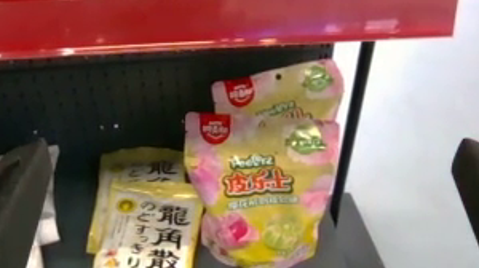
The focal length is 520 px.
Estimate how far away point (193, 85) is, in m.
0.742
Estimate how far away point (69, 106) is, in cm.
75.2
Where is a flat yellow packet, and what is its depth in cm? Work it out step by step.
Location: (147, 230)
Endpoints: (103, 237), (193, 250)
Span in pixels = √((193 - 103)² + (250 - 237)²) = 91 px
Real span ≈ 11.7 cm
Depth = focal length · real span / span in pixels = 520 · 11.7 / 91 = 66.9 cm
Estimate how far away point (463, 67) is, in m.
1.770
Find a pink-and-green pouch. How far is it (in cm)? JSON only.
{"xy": [267, 176], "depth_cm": 59.2}
